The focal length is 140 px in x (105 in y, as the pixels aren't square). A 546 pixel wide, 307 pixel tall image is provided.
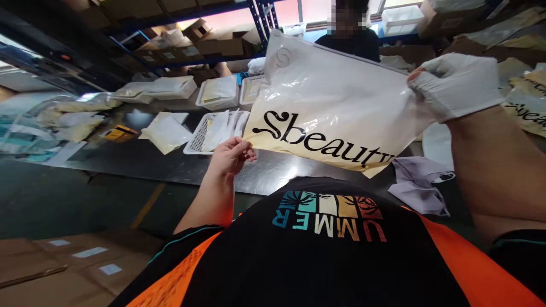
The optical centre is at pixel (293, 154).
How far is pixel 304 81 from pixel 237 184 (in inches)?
28.34

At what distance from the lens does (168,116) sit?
42.84 inches

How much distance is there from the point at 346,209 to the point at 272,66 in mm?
330

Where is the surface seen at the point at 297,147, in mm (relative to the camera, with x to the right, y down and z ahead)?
(8, -19, 273)

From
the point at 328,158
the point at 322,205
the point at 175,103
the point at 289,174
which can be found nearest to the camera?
the point at 322,205

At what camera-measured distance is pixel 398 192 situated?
549mm

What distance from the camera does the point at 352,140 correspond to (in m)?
0.26

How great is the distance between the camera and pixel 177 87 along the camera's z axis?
1.14 metres

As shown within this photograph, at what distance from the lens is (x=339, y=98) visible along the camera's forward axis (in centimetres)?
23.4

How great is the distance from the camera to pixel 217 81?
1072 mm

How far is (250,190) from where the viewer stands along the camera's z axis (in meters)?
0.71

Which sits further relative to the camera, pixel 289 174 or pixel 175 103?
pixel 175 103

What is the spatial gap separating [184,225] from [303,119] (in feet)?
1.26

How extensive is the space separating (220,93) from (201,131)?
42.1 centimetres

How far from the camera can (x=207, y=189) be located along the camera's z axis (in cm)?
29.3

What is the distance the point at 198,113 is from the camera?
1445mm

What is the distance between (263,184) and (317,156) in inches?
20.99

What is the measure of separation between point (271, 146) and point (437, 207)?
0.71 m

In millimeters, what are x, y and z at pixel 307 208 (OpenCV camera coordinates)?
(24, 117, 222)

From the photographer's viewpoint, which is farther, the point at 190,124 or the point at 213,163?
the point at 190,124

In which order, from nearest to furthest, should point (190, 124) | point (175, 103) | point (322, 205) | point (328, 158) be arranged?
point (322, 205) < point (328, 158) < point (175, 103) < point (190, 124)

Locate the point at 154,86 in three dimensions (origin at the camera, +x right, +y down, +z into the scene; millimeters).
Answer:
(-1186, -772, 1156)
